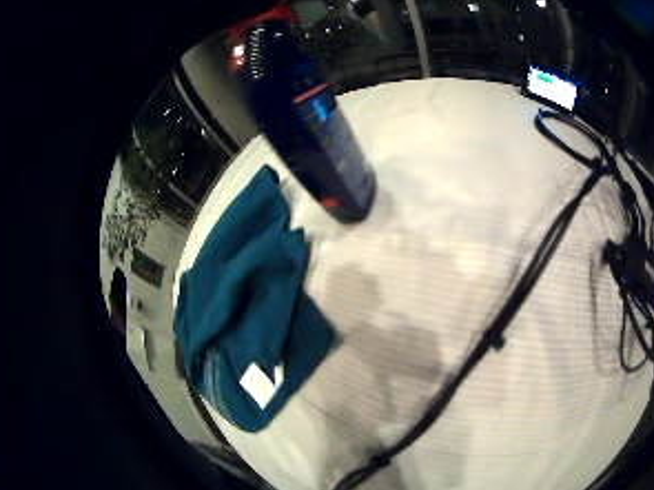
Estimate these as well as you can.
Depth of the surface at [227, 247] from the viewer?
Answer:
24.1 cm
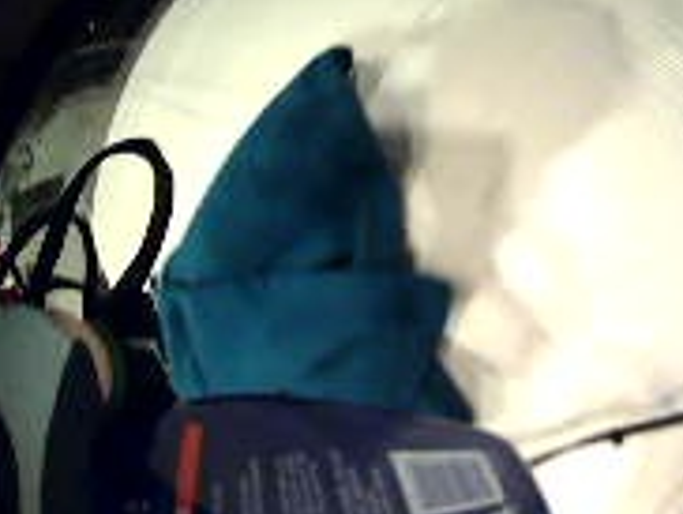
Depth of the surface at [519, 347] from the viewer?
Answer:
14.2 cm
